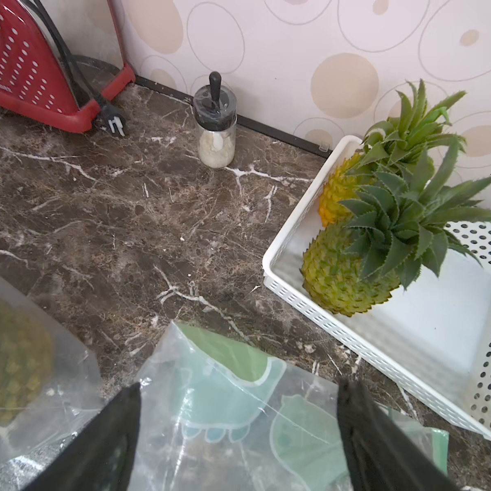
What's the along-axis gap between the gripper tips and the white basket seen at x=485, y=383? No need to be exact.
19 centimeters more.
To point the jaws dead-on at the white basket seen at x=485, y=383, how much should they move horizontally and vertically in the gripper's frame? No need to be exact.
Shift 33 centimeters to the right and 23 centimeters down.
